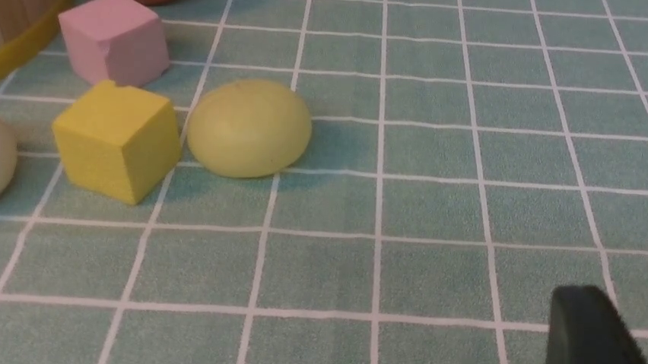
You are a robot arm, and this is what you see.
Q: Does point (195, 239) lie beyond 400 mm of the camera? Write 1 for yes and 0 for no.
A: 0
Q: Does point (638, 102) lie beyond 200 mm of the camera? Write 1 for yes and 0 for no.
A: 1
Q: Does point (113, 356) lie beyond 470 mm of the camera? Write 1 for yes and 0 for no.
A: 0
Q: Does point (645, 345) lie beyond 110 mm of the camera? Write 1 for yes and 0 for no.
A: 1
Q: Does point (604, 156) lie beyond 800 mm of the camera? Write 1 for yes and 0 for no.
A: 0
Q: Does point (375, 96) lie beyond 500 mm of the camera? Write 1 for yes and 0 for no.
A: 0
